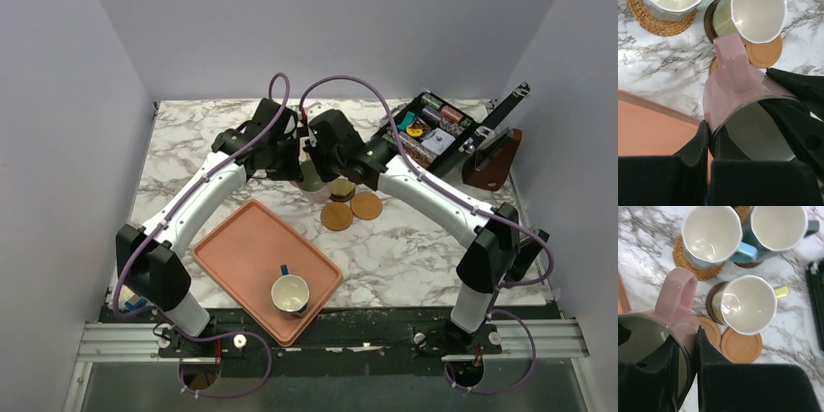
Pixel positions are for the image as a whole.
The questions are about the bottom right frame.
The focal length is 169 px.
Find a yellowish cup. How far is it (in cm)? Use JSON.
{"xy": [746, 304], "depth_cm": 27.3}
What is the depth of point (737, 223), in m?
0.229
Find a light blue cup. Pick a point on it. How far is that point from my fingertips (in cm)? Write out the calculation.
Where the fingertips would meet: pixel (689, 332), depth ≈ 14.9 cm
Light blue cup: pixel (712, 234), depth ≈ 25.2 cm
Ahead = object depth - fingertip depth = 25.2 - 14.9 = 10.3 cm
Right of the fingertips ≈ 3.0 cm
Down from the fingertips ≈ -13.4 cm
Total distance = √(ahead² + right² + down²) = √(10.3² + 3.0² + (-13.4)²) = 17.2 cm
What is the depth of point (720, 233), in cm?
24.7
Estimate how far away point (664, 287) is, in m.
0.118
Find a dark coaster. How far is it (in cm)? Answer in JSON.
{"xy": [709, 304], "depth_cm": 34.4}
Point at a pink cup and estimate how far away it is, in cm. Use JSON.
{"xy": [682, 315], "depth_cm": 14.1}
